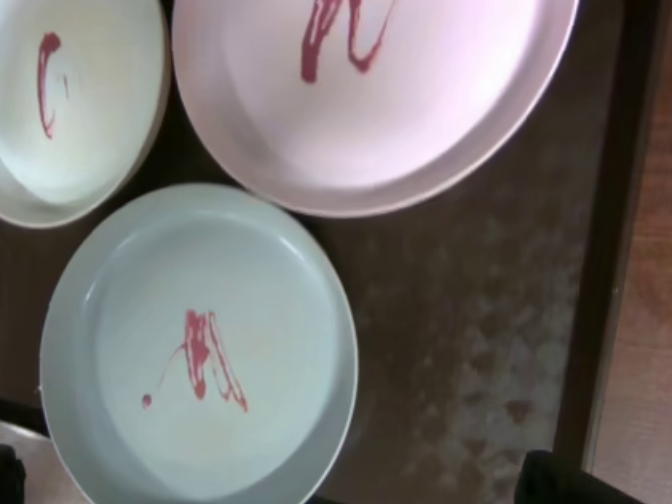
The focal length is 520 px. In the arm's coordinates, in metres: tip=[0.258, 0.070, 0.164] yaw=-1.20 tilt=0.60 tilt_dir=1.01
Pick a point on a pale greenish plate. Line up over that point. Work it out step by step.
Pale greenish plate: at (200, 367)
Going straight down, the gripper lands at: (399, 370)
Offset right in the image ≈ -0.105 m
Offset up in the image ≈ -0.003 m
Image right, in the arm's axes = (cos(yaw), sin(yaw)) = (cos(-1.20), sin(-1.20)) = (0.362, -0.932)
Image up, in the arm's axes = (-sin(yaw), cos(yaw)) = (0.932, 0.362)
Move = offset right * image right + offset up * image up = -0.105 * (0.362, -0.932) + (-0.003) * (0.932, 0.362) = (-0.041, 0.097) m
New position = tip + move = (0.258, 0.070) + (-0.041, 0.097) = (0.217, 0.167) m
Distance to move = sqrt((-0.041)^2 + 0.097^2) = 0.105 m
Already lined up (within 0.02 m)? 0.105 >= 0.02, so no
